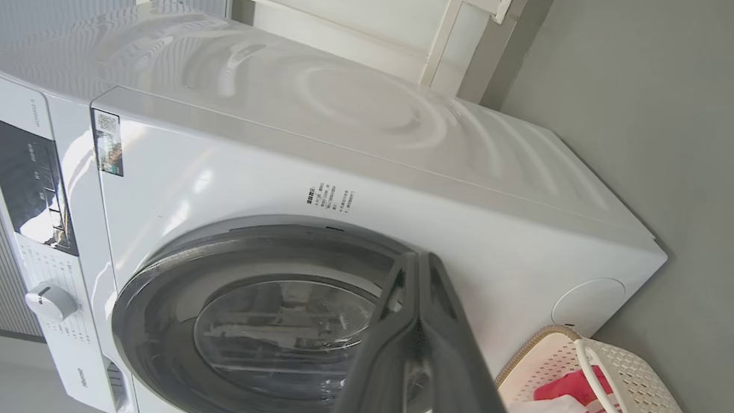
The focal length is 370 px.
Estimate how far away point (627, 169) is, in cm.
62.6
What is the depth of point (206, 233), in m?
0.395
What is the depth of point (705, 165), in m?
0.494
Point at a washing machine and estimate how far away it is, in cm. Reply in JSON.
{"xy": [225, 169], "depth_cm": 37.1}
